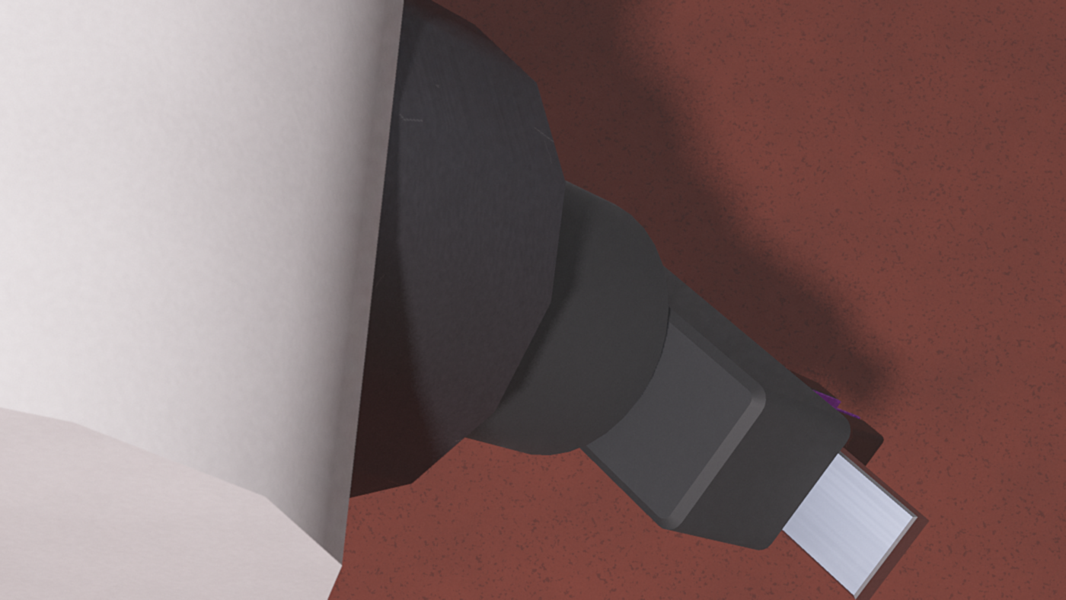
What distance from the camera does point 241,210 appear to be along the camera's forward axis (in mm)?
169

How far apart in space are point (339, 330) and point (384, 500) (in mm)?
397

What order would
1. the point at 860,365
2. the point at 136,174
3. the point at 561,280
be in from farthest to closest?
1. the point at 860,365
2. the point at 561,280
3. the point at 136,174

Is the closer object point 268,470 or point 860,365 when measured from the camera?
point 268,470

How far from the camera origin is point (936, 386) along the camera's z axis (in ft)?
1.951

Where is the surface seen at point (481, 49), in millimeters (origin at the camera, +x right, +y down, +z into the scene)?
(-7, -36, 240)

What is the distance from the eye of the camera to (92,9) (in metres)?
0.163

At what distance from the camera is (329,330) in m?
0.182

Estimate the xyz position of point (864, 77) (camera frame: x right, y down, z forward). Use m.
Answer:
(0.128, -0.086, 0.650)

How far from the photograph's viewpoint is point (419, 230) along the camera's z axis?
0.215 metres

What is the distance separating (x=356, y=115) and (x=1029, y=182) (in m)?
0.483

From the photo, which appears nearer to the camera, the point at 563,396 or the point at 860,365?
the point at 563,396

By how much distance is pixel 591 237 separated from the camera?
0.273 metres

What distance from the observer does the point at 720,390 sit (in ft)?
0.922

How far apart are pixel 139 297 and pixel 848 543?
17.5cm

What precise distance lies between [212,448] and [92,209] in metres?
0.025

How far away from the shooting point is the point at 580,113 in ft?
2.108

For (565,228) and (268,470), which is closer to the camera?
(268,470)

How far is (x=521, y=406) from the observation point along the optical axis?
0.887 ft

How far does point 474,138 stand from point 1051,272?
1.433 feet

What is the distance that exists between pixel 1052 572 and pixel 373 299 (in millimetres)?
413

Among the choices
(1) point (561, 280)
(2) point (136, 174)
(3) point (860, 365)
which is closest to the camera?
(2) point (136, 174)

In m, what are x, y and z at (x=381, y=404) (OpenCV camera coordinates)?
(-0.020, 0.014, 0.225)
